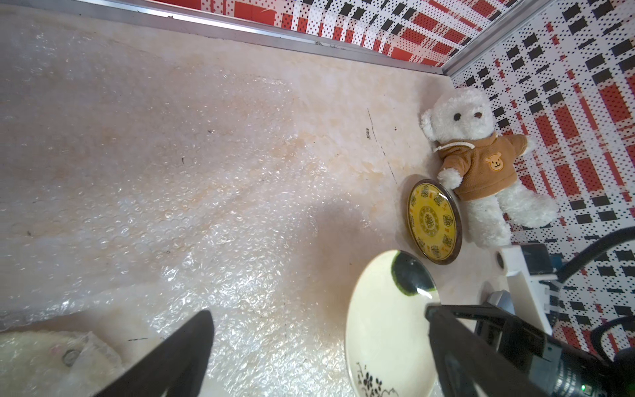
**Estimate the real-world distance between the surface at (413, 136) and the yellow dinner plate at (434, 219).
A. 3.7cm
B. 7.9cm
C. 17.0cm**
C

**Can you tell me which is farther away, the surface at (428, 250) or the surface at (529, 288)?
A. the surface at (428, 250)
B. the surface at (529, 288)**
A

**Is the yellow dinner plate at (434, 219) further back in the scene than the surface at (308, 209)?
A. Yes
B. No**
A

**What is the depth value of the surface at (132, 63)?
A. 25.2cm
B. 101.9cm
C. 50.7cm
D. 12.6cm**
A

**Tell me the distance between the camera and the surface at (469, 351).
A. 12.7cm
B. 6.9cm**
B

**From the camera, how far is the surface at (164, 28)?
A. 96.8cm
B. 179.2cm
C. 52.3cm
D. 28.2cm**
D

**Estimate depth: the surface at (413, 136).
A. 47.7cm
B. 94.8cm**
A

